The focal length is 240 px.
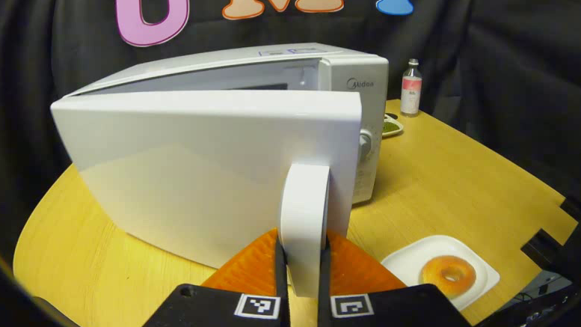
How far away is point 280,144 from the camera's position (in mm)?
123

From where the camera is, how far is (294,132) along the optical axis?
117 millimetres

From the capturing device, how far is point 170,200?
0.574 feet

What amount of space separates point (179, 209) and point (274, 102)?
132 millimetres

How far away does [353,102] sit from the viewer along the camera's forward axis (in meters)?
0.113

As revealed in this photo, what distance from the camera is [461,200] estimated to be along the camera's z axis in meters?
0.326

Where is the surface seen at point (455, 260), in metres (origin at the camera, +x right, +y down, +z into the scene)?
(0.200, 0.150, 0.227)

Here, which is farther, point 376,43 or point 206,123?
point 376,43

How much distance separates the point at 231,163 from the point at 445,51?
3.004ft

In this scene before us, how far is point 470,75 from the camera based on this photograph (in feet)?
2.231

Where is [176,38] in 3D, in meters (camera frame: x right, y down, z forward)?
(-0.341, -0.390, 0.542)

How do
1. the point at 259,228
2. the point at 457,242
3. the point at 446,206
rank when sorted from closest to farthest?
the point at 259,228, the point at 457,242, the point at 446,206

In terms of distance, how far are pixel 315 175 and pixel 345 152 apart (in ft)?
0.068

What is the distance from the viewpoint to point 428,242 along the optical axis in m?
0.270

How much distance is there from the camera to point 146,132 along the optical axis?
0.135 metres

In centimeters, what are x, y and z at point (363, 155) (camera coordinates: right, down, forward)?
(8.7, -1.0, 28.0)

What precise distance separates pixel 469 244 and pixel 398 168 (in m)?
0.218

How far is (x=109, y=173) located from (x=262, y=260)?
0.171 metres

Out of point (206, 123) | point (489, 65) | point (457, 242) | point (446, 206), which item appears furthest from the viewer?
point (489, 65)

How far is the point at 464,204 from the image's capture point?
31.6 centimetres

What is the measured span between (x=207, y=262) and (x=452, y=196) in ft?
1.262

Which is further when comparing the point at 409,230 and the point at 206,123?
the point at 409,230
